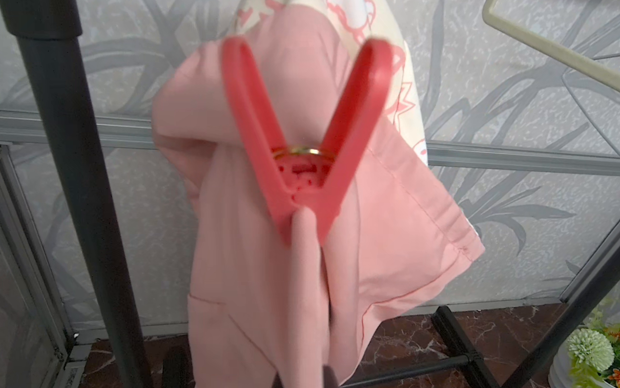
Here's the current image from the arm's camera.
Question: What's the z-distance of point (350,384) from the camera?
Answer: 57.7 centimeters

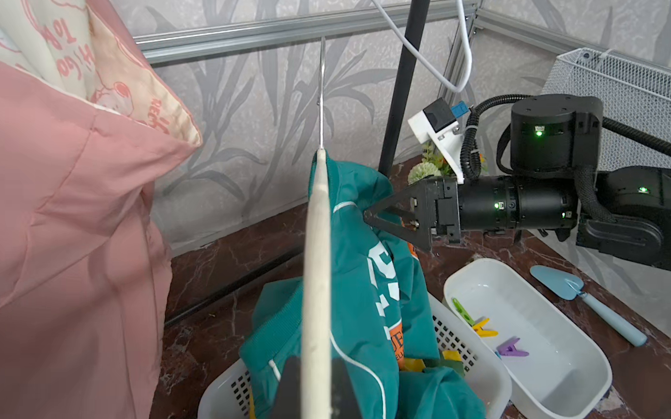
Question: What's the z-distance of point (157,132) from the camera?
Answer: 20.5 centimeters

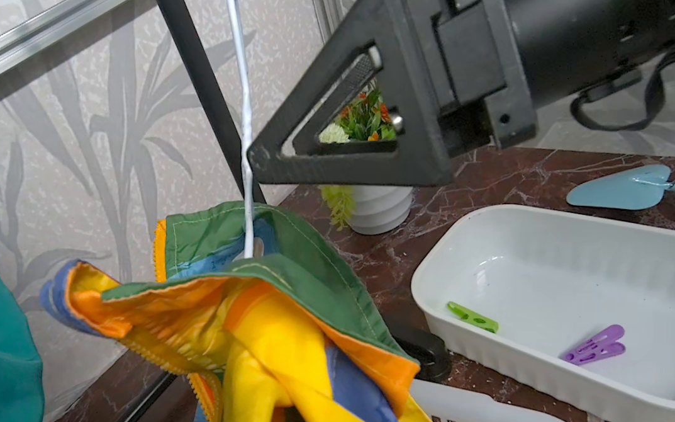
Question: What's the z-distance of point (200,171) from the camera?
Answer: 68.5 centimeters

